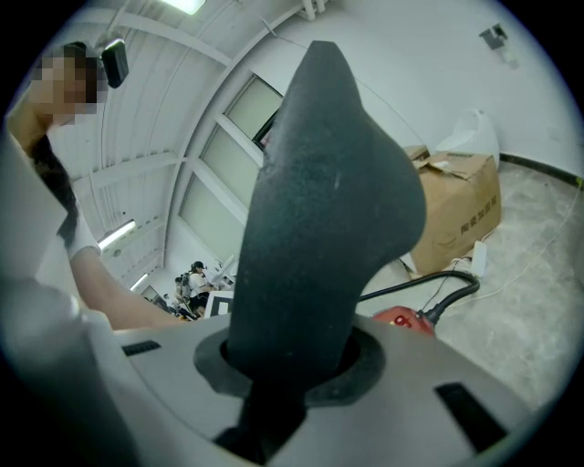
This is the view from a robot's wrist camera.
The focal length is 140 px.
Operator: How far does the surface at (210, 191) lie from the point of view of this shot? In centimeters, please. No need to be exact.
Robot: 229 centimeters
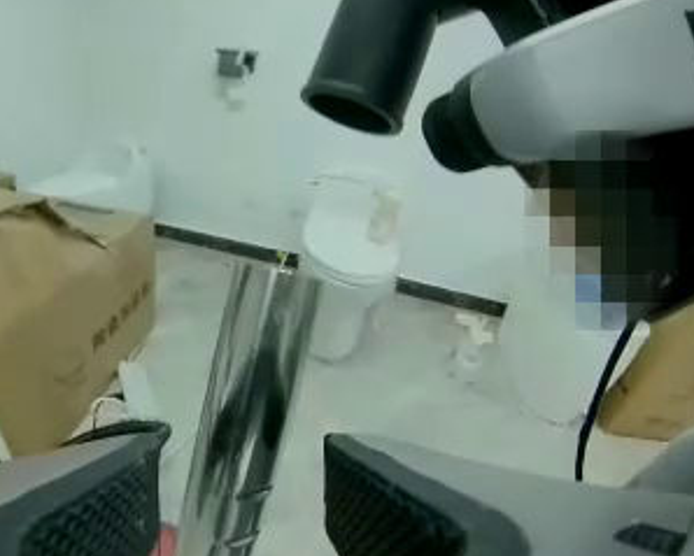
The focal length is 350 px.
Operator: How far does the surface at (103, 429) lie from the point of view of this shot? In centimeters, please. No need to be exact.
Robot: 75 centimeters
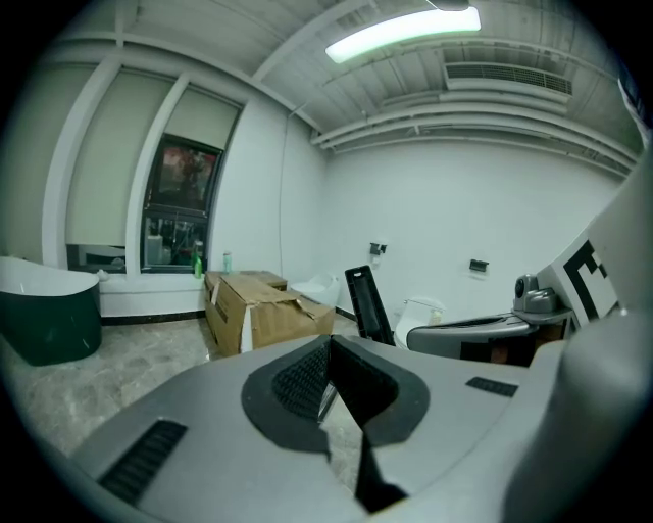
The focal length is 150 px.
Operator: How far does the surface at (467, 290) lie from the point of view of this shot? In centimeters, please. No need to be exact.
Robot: 126 centimeters
